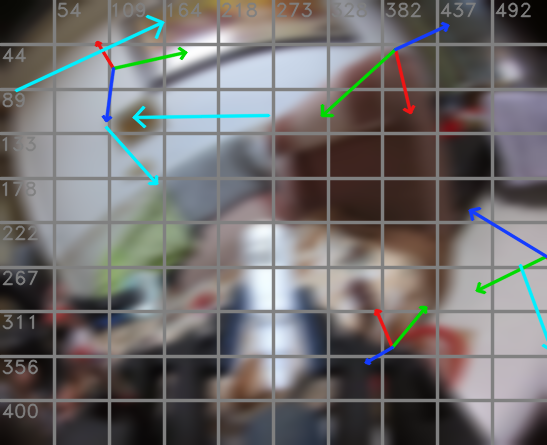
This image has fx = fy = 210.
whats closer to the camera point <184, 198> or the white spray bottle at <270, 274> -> white spray bottle at <270, 274>
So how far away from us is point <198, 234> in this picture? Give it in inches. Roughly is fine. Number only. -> 42
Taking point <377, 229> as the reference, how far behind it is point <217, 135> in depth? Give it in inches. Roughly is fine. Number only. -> 23
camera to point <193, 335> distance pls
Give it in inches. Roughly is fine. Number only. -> 3
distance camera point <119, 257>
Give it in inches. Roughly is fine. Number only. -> 40
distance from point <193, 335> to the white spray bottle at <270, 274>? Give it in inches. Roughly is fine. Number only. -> 2
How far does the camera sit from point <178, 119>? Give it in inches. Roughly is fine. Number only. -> 43
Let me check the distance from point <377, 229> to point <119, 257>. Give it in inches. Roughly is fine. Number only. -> 52
